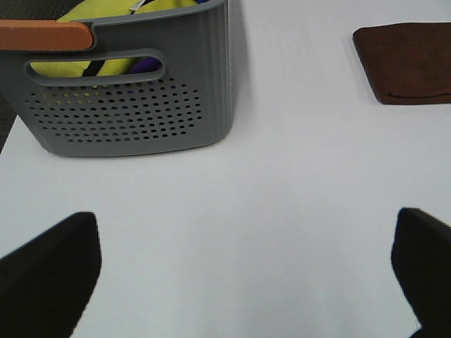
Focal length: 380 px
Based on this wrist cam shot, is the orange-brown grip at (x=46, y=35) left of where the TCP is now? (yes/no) Yes
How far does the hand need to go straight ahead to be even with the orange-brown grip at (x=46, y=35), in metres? Something like 0.191m.
